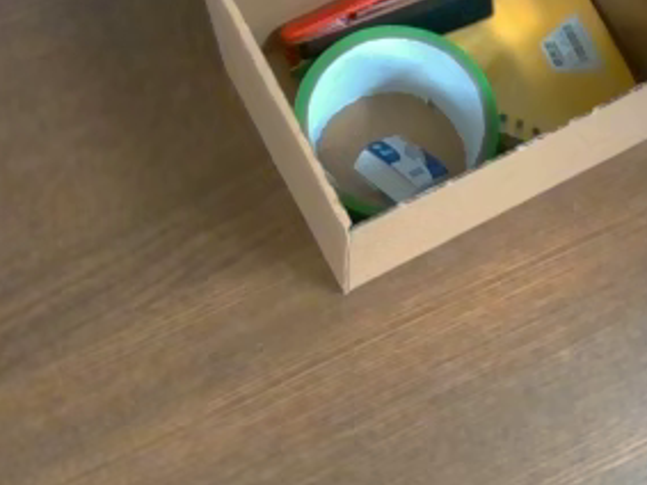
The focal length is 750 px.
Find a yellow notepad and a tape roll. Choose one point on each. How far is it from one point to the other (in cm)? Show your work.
Yellow notepad: pixel (545, 51), depth ~ 36.0 cm
Tape roll: pixel (387, 60), depth ~ 34.4 cm
Gap across the image ~ 7.8 cm
Depth gap = 36.0 - 34.4 = 1.6 cm
Straight-line distance = sqrt(gap across the image**2 + depth gap**2) = sqrt(7.8**2 + 1.6**2) = 8.0 cm
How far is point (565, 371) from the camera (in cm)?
35.7
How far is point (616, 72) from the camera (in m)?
0.363
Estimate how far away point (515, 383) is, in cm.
35.6
